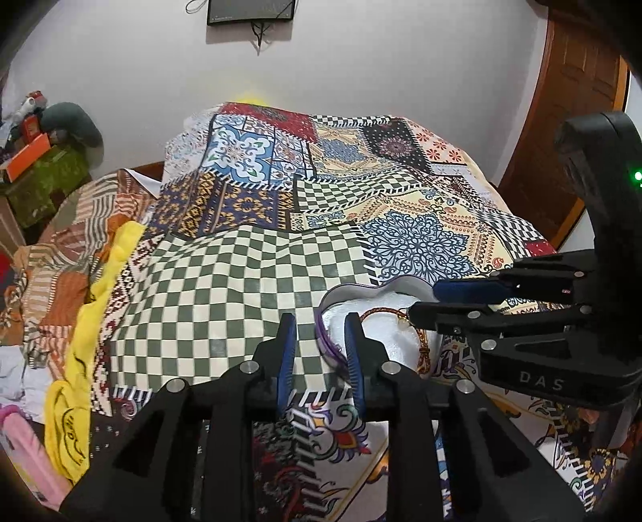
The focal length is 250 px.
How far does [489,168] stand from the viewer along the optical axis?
5.682 ft

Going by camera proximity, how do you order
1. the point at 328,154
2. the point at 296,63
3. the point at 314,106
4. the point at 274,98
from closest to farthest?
the point at 328,154, the point at 296,63, the point at 274,98, the point at 314,106

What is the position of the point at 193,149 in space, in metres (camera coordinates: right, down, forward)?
(-0.240, -0.202, 0.383)

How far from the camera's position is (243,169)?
1.256 ft

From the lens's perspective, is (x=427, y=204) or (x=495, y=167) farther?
(x=495, y=167)

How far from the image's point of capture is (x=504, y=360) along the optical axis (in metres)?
0.065

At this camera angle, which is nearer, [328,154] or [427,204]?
[427,204]

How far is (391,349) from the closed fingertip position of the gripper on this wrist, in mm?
69

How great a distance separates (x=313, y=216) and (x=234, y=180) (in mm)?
149

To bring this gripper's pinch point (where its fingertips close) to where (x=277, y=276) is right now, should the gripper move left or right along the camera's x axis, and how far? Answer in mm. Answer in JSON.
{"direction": "left", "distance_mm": 40}

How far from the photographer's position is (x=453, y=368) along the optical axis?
0.161 meters

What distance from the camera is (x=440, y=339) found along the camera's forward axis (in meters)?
0.167

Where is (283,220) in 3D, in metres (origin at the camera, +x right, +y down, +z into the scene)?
(-0.050, -0.049, 0.316)

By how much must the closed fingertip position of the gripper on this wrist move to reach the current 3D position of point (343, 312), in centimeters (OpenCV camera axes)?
(1.7, 0.8, 5.8)

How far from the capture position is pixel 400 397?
0.061m

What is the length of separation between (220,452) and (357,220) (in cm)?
28.3

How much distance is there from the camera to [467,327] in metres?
0.103

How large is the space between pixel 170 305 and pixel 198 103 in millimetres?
1252

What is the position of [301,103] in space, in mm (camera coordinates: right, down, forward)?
(-108, -826, 1126)

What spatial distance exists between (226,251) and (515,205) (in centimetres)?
224.8

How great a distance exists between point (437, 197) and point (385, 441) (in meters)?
0.311

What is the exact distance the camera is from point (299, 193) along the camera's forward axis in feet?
1.287

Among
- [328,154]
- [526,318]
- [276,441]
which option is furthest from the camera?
[328,154]

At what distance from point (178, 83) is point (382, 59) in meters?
1.084

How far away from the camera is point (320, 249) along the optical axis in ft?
0.825

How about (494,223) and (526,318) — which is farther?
(494,223)

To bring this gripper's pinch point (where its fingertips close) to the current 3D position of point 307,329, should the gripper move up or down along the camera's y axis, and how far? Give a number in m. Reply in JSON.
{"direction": "down", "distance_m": 0.024}
